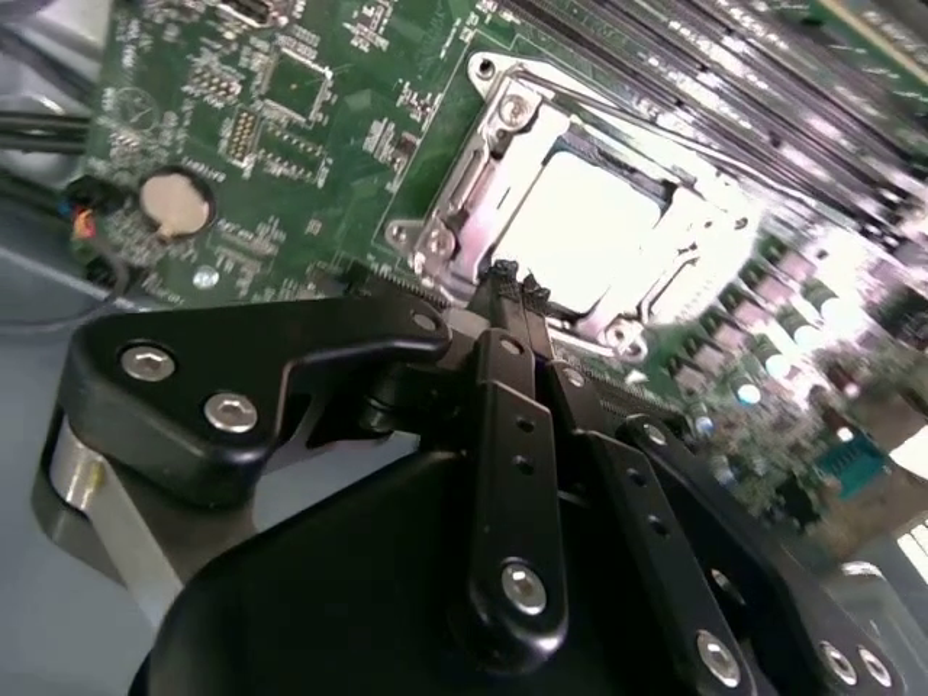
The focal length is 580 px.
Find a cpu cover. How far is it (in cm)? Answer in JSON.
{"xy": [460, 197], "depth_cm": 17.4}
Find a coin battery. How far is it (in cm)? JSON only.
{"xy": [174, 203], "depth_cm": 17.7}
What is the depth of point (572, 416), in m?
0.107
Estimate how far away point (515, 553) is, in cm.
6.6
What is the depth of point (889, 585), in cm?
20.6
